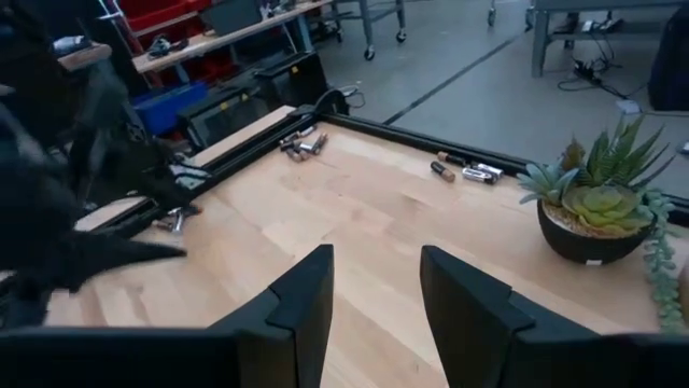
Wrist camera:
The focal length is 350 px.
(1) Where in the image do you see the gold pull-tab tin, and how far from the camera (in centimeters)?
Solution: Not in frame.
